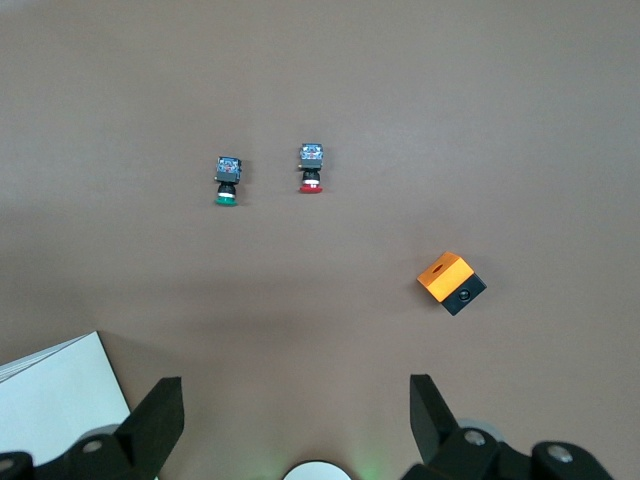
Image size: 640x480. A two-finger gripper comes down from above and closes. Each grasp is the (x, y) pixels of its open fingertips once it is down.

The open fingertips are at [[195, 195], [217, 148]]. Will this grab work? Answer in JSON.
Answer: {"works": false, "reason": "misses"}

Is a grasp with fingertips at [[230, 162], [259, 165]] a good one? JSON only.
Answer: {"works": false, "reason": "finger_hits_object"}

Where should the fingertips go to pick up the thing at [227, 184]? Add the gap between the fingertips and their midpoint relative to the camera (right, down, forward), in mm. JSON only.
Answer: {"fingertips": [[214, 179], [246, 183]], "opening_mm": 56, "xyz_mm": [-158, -103, 665]}

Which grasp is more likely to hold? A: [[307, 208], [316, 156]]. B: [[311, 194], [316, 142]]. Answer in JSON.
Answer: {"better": "B", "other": "finger_hits_object"}

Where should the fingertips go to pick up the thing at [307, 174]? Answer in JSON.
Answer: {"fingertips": [[296, 168], [327, 169]]}

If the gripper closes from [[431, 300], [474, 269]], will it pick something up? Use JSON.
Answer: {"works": true}

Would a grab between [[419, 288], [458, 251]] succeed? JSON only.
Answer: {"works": true}

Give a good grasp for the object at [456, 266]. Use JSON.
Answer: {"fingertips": [[430, 301], [471, 264]]}

